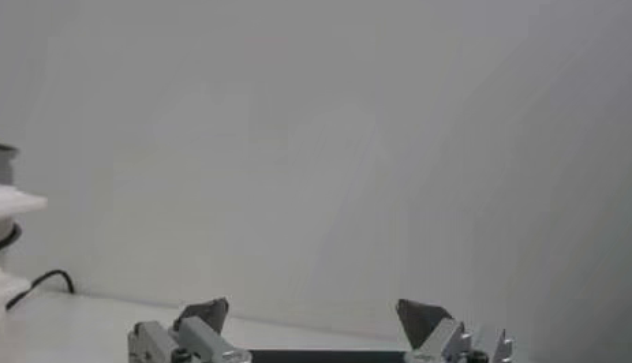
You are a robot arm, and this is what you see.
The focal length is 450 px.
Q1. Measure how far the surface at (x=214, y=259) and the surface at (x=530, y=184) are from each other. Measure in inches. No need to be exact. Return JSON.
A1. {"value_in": 16}

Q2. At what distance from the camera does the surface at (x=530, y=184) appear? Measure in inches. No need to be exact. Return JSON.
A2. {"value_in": 21}

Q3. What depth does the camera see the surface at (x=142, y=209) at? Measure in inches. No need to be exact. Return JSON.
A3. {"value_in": 24}

